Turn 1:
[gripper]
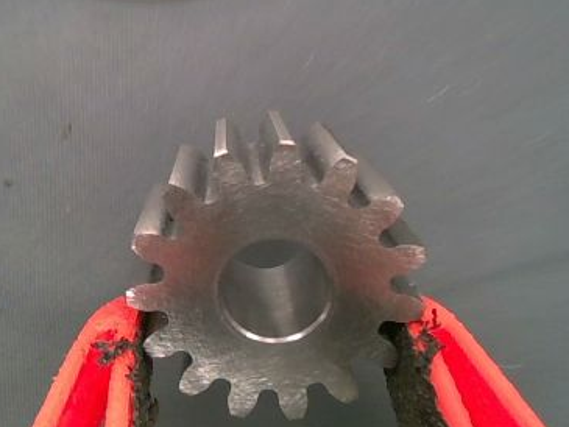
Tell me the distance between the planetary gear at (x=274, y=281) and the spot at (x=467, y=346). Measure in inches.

1.2 inches

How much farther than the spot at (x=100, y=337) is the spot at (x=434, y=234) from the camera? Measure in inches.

3.9 inches

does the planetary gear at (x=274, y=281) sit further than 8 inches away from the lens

No

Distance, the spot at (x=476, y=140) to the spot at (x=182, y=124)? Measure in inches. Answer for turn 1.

3.2 inches

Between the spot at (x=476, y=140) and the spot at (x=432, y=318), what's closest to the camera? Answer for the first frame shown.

The spot at (x=432, y=318)

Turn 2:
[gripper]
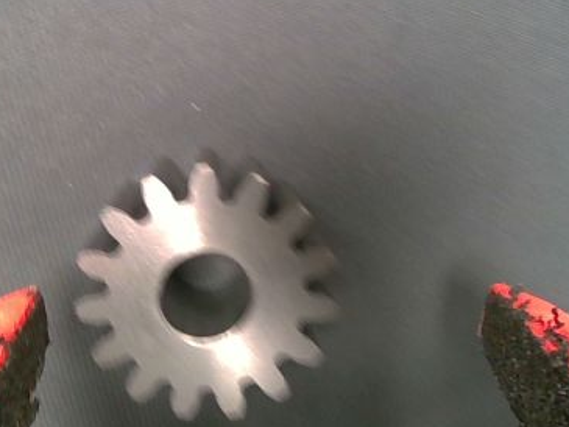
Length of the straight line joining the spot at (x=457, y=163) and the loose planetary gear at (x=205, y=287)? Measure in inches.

2.2 inches

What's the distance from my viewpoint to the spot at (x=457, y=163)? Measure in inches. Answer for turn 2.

4.8 inches

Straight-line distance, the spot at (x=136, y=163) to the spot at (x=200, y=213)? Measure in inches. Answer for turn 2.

1.1 inches

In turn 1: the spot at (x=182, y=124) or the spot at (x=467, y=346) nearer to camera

The spot at (x=467, y=346)

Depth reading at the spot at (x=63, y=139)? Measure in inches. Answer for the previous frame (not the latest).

6.4 inches

